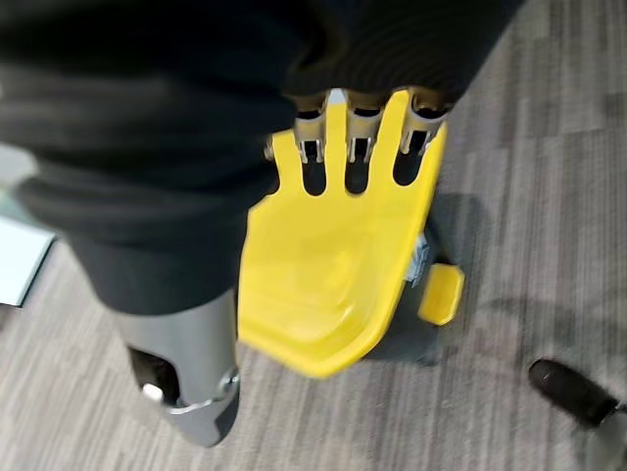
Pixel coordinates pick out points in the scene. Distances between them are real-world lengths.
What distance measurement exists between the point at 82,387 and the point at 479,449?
4.389 ft

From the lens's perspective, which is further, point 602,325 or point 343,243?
point 602,325

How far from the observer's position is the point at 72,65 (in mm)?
37

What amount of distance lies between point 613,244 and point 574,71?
0.388 m

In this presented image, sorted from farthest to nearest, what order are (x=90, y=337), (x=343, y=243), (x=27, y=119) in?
1. (x=90, y=337)
2. (x=343, y=243)
3. (x=27, y=119)

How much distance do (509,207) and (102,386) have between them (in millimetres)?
1375

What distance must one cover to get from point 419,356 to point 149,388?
609mm

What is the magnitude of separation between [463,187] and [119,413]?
4.001ft

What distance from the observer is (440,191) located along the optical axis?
69.8 centimetres

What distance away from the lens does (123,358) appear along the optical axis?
1.120m

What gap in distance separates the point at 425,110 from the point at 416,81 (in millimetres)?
30

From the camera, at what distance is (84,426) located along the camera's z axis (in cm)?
110.0

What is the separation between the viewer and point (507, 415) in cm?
50.7

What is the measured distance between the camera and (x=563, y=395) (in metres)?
0.467

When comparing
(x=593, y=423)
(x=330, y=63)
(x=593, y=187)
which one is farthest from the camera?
(x=593, y=187)

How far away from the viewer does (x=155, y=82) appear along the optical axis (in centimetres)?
4.0

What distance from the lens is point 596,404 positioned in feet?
1.456

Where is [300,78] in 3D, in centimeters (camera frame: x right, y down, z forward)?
(0.0, -3.4, 6.1)

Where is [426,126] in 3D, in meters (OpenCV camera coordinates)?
(0.047, -0.045, 0.114)

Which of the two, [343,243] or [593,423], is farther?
[593,423]

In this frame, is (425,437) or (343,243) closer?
(343,243)

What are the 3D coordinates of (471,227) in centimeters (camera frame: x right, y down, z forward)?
(35.5, -4.8, 63.7)

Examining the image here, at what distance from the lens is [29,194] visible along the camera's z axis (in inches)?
1.76
